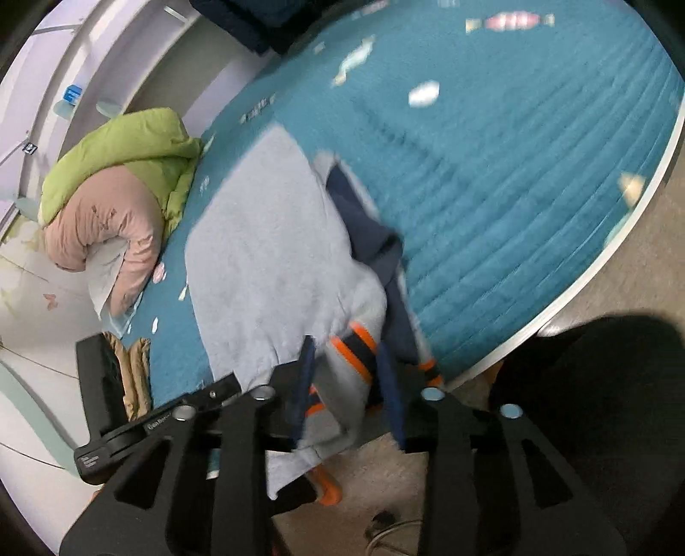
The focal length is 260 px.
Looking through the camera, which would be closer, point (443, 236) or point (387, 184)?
point (443, 236)

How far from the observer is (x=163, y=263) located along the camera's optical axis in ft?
1.947

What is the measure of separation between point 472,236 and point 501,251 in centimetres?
2.6

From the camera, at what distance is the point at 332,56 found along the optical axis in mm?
433

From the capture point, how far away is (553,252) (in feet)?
0.455

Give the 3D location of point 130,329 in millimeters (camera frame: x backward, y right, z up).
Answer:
(-674, -720, -167)

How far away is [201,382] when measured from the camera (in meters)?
0.313

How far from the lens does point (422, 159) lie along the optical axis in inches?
8.92

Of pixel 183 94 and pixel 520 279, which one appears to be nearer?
pixel 520 279

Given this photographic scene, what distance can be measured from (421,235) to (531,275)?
9.3 cm

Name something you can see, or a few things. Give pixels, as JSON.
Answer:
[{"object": "sweatshirt", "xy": [266, 257]}, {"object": "dark navy garment", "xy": [257, 21]}]

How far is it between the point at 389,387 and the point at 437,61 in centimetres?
39.1

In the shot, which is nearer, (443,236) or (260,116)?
(443,236)

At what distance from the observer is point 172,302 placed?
0.464 metres

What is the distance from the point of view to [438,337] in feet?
0.565

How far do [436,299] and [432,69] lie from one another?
0.303 metres

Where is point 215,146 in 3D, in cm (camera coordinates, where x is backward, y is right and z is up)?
(-67.1, -39.1, 40.9)

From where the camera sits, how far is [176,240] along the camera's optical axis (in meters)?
0.576
